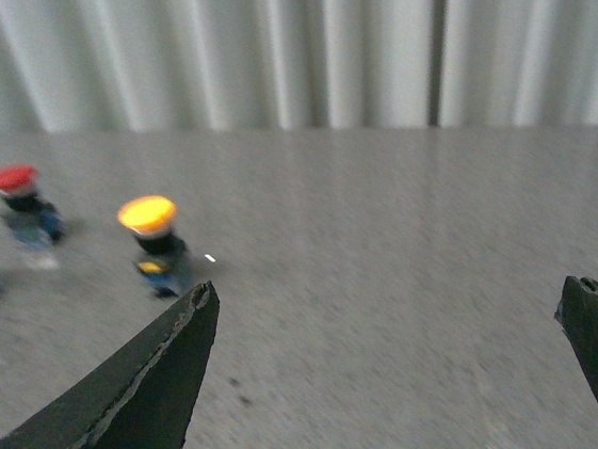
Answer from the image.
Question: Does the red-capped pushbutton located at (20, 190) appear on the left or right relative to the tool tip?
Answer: Left

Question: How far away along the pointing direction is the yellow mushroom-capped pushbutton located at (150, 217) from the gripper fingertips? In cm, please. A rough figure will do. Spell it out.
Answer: Eighteen centimetres

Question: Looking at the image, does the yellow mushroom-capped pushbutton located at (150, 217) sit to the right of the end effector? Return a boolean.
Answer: False

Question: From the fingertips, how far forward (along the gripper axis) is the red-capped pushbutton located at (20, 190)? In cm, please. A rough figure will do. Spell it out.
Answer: Twenty-six centimetres

